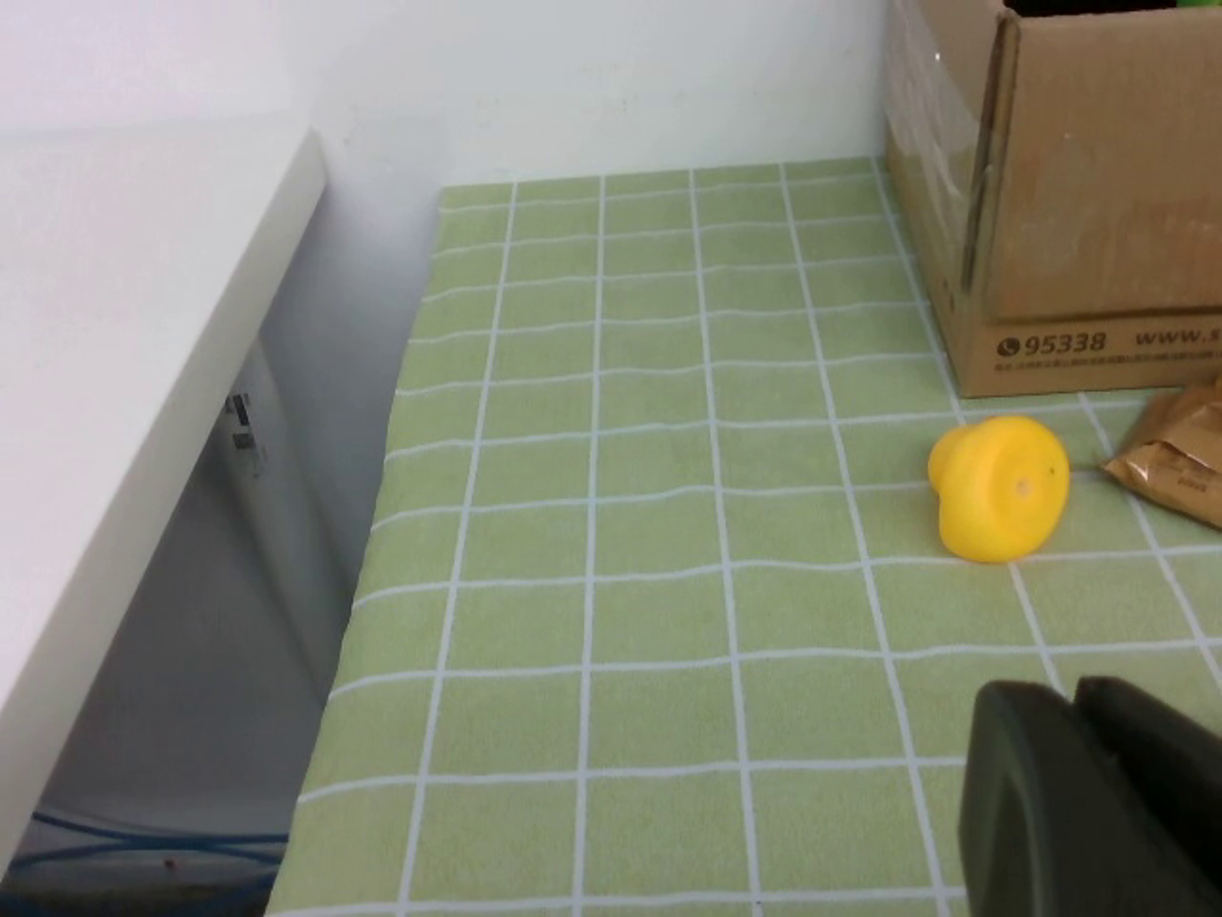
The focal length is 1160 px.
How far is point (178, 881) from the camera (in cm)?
98.8
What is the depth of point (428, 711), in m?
0.39
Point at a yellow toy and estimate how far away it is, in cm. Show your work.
Pixel: (999, 490)
Edge pixels: (989, 419), (1015, 558)
Size in the image = sqrt((1015 - 989)**2 + (558 - 419)**2) = 141 px
Physical size ~ 5.2 cm
Depth = focal length * physical size / size in the image = 1160 * 5.2 / 141 = 42.8 cm
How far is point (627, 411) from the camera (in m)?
0.52
